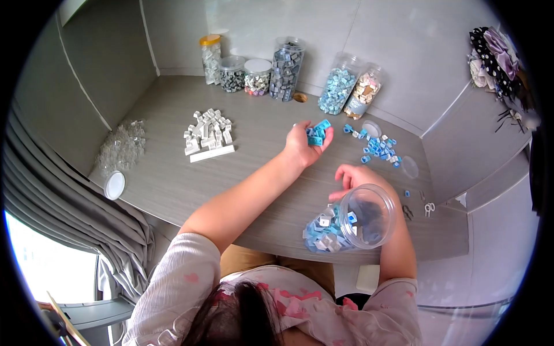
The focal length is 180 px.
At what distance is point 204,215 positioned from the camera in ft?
0.92

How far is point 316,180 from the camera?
422 mm

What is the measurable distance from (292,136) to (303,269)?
1.225 feet

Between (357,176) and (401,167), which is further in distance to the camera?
(401,167)

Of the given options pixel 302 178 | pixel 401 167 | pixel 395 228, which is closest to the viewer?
pixel 395 228

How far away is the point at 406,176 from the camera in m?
0.46

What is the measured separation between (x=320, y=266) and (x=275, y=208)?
28.0cm

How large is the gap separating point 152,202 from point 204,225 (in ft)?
0.62

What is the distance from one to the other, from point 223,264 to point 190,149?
1.094 feet

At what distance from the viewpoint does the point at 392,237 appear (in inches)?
11.11

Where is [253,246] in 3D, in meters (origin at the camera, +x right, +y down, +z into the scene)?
(-0.043, 0.156, 0.347)

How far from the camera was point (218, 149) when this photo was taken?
422mm

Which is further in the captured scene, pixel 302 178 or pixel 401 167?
pixel 401 167

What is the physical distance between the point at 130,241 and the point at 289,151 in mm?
981

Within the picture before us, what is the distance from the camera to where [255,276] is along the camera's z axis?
0.37m

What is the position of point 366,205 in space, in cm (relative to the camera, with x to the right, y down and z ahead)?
(16.4, 6.0, 27.9)

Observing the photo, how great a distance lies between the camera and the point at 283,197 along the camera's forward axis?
1.298ft

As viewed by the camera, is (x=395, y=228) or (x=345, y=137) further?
(x=345, y=137)

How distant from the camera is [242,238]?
0.35 metres

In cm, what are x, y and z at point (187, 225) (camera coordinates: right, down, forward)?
(-14.8, 9.2, 26.9)

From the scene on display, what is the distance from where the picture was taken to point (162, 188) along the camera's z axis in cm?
36.2

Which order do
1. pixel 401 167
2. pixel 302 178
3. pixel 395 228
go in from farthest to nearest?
pixel 401 167
pixel 302 178
pixel 395 228

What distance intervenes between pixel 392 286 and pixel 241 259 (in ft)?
1.28
